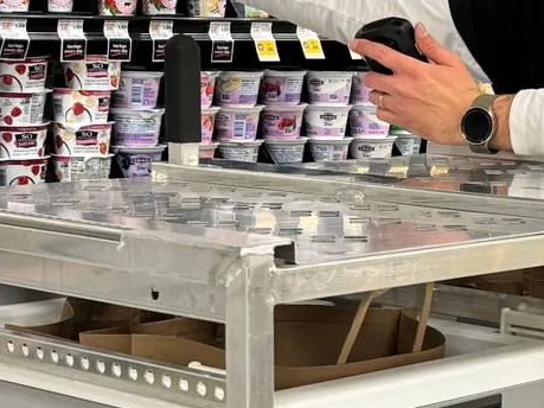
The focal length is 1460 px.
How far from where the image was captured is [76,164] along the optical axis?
303 cm

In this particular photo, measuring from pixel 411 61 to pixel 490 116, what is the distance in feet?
0.39

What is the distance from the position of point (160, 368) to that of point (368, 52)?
2.81 feet

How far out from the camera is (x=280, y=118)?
3271 mm

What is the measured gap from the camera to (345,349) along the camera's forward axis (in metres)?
1.22

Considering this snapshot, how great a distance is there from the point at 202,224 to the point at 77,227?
12 centimetres

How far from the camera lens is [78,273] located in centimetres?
110

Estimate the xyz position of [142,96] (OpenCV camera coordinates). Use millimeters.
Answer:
(-266, -222, 3099)

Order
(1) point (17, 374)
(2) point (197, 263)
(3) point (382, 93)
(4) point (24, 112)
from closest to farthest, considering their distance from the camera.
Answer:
1. (2) point (197, 263)
2. (1) point (17, 374)
3. (3) point (382, 93)
4. (4) point (24, 112)

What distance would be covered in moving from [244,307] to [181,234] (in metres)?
0.11

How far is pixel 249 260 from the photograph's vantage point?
3.10ft

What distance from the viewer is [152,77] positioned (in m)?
3.08

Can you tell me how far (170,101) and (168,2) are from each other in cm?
138

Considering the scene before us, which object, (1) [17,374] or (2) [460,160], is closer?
(1) [17,374]

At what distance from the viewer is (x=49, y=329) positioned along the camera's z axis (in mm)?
1387

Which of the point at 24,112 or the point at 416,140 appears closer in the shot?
the point at 24,112

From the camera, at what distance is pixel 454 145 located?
1894 millimetres

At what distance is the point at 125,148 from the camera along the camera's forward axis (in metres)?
3.10

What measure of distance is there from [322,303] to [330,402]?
39 cm

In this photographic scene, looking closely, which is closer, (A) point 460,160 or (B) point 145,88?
(A) point 460,160

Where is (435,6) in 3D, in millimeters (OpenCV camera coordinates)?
(276, -334, 2475)

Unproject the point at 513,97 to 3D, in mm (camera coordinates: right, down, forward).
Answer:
(293, -129, 1764)

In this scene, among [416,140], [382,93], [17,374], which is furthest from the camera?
[416,140]
